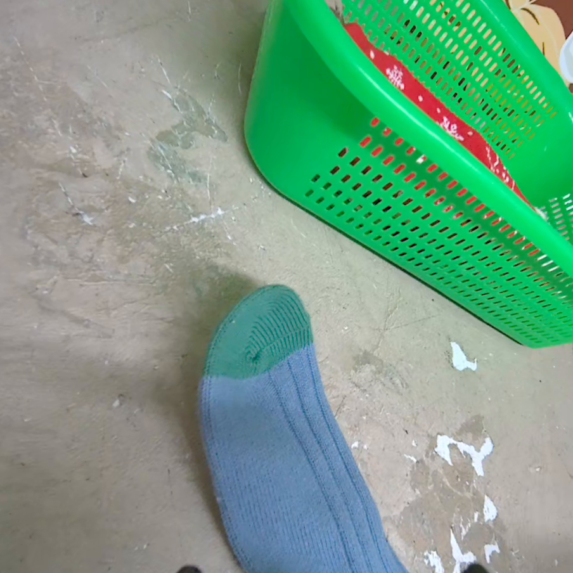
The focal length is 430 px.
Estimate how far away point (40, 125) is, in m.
0.174
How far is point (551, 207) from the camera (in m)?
0.444
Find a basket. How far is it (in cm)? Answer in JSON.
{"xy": [475, 51], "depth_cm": 37.5}
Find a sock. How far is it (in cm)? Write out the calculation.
Position in the image: (298, 508)
Endpoints: (240, 562), (376, 508)
Apparent span = √((376 − 240)² + (562 − 508)²) = 146 px
Physical span ≈ 6.1 cm
Depth = focal length × physical span / apparent span = 430 × 6.1 / 146 = 18.0 cm
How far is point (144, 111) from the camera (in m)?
0.210
